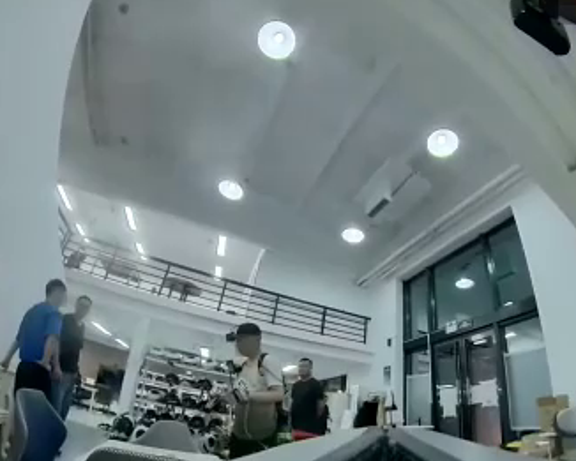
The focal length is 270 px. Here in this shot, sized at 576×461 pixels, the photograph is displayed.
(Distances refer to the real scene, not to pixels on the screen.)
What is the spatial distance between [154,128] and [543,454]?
8382 millimetres

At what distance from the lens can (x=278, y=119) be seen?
5.293 metres

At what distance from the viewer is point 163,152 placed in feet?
20.874

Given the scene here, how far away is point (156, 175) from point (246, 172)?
7.666 feet

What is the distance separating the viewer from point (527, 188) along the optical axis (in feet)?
11.425

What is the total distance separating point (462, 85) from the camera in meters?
1.054

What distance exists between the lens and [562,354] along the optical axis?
186.9cm

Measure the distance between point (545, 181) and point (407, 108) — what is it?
3.755m

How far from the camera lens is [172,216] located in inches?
289.54

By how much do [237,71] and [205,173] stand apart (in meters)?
2.561

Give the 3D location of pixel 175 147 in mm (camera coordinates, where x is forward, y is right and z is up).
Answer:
(6191, -2494, 1852)

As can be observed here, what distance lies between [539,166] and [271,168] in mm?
5431

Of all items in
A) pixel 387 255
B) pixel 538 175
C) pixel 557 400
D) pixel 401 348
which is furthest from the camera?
pixel 387 255

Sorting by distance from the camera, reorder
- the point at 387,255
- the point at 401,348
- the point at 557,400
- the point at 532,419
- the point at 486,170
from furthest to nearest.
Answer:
the point at 387,255, the point at 401,348, the point at 486,170, the point at 532,419, the point at 557,400

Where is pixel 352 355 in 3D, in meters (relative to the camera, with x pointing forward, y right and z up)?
(5.826, 1.438, -2.999)

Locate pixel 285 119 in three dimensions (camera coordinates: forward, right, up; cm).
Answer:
(526.0, -11.5, 211.2)

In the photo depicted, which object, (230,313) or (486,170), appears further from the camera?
(230,313)

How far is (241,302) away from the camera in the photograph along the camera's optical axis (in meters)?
6.243

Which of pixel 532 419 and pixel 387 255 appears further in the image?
pixel 387 255

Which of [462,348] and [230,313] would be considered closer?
[462,348]

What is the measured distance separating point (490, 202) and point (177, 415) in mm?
7237

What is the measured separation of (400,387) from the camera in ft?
15.255

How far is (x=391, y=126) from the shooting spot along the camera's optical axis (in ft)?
15.708
